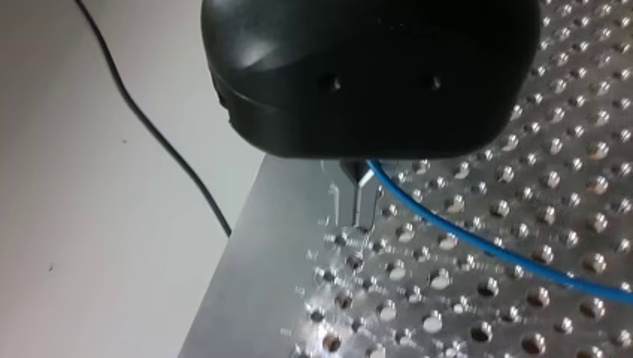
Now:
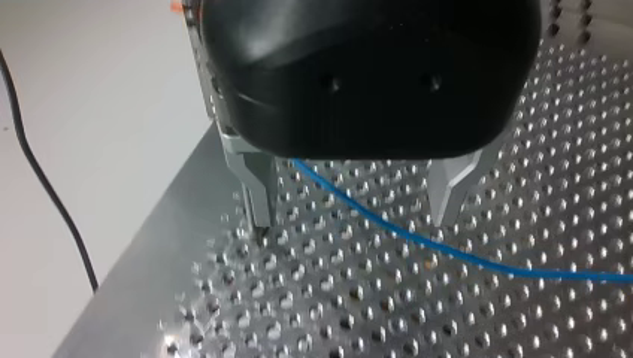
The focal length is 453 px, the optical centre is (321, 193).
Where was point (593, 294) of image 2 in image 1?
out of view
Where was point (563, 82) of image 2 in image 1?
out of view
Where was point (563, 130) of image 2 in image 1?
out of view
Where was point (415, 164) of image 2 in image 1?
[586, 12]
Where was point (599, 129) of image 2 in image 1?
out of view
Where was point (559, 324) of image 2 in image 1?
out of view
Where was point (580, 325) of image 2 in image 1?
out of view
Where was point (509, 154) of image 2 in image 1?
out of view
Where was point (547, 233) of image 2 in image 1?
out of view
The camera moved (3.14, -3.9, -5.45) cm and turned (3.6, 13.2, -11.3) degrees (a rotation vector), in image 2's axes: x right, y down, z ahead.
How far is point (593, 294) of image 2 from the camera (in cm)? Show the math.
Match in image 1: out of view, so can't triangulate
Depth by eye ~ 29.6 cm
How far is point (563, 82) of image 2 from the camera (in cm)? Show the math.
Match in image 1: out of view, so can't triangulate
Depth by eye ~ 41.2 cm
